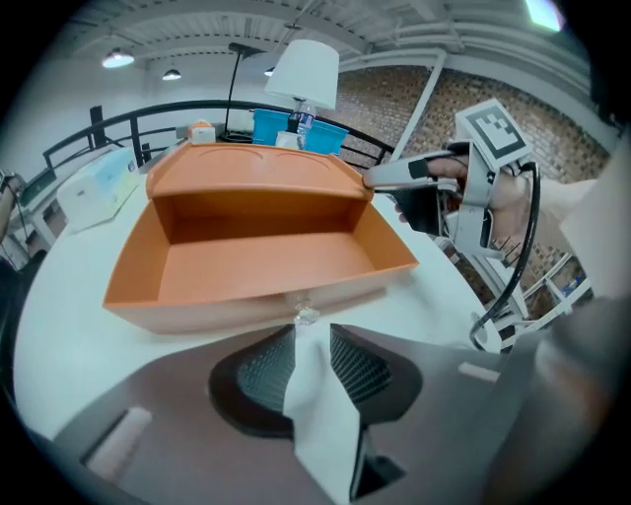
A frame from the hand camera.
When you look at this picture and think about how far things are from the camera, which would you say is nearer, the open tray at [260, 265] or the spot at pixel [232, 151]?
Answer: the open tray at [260, 265]
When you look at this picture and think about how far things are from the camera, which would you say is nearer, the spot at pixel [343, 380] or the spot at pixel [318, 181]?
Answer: the spot at pixel [343, 380]
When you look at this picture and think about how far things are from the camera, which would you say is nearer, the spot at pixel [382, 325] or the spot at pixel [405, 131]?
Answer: the spot at pixel [382, 325]
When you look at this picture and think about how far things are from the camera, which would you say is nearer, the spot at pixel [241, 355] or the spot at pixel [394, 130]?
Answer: the spot at pixel [241, 355]
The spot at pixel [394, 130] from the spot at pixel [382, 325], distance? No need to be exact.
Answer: 275 centimeters
